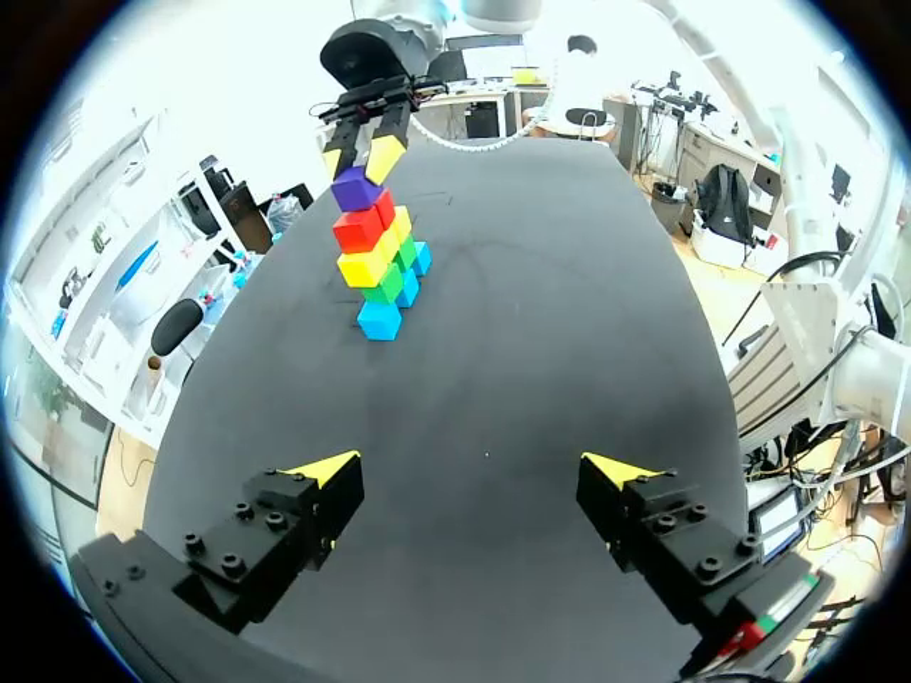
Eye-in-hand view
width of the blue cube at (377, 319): 4.3 cm
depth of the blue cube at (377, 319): 27.0 cm
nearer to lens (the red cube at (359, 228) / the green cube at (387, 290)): the red cube
